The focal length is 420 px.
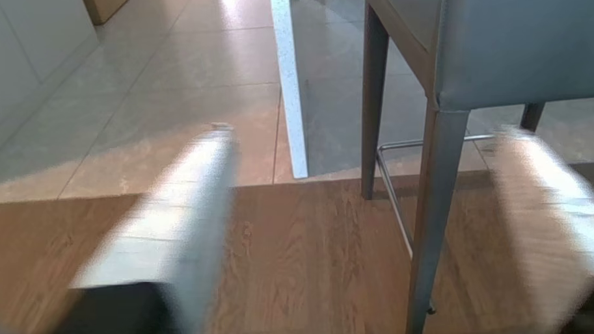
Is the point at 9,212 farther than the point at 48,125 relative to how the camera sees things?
No

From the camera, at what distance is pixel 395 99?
145.5 cm

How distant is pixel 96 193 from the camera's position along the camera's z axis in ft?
3.90

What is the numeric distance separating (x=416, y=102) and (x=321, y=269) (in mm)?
760

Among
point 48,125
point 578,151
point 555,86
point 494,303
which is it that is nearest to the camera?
point 555,86

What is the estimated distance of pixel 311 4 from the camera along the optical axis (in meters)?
2.27

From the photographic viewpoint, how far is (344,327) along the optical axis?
0.83 meters

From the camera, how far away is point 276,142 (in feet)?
4.36

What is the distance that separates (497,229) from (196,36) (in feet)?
5.43

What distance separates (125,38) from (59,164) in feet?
3.34

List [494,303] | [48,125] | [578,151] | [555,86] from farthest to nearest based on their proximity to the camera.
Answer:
[48,125], [578,151], [494,303], [555,86]

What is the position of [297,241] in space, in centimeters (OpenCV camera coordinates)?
(0.4, 17.6, 100.7)

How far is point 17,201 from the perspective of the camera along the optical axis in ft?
3.92

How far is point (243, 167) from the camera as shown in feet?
4.08

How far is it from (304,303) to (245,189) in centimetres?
39.2

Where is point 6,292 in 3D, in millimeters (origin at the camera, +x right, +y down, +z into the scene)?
(-640, 278, 979)

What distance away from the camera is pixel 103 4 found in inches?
89.96

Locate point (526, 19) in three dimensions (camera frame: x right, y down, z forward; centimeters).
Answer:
(21.5, -13.9, 38.1)

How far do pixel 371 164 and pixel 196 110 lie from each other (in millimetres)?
754

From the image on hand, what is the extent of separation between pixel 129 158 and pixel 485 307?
3.445ft

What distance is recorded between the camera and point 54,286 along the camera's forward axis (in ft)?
3.20

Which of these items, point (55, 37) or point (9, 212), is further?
point (55, 37)

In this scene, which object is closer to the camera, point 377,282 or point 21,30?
point 377,282
